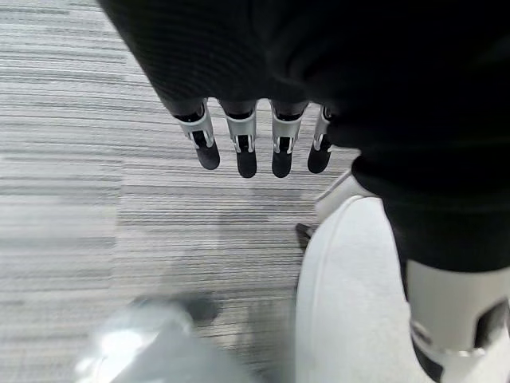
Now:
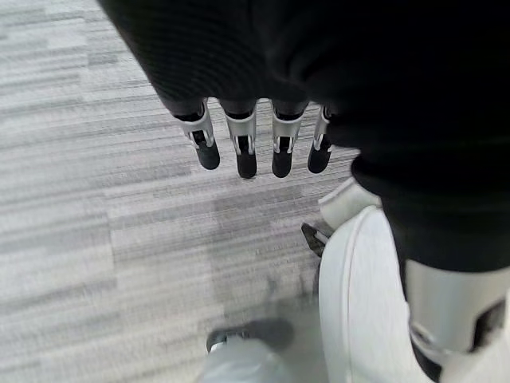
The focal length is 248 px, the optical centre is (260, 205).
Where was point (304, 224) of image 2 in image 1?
[298, 224]
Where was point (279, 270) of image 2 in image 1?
[268, 262]
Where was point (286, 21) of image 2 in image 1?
on the gripper
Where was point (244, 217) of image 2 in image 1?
[244, 207]
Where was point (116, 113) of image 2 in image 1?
[149, 97]
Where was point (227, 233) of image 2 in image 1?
[226, 218]
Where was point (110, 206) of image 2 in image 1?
[126, 174]
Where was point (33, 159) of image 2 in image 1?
[67, 120]
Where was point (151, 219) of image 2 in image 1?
[159, 192]
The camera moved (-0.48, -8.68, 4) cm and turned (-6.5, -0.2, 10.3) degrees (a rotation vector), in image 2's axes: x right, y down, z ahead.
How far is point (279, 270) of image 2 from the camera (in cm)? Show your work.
Match in image 1: (268, 262)
Lens distortion: small
Without the rotation = (268, 262) rotated by (6.5, 0.2, -10.3) degrees = (276, 231)
Parallax in y = 231 - 270 = -39 px
Pixels from centre = 231 - 205 = 26 px
Depth = (focal length * move down - pixels from centre * move ahead) / parallax = (248 * (-8.68) - 26 * 4) / (-39) = (-2152.64 - 104) / (-39) = -2256.64 / (-39) = 57.9 cm
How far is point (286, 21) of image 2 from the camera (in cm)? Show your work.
Match in image 1: it moves with the camera, so can't triangulate
Depth by eye ~ 4.9 cm
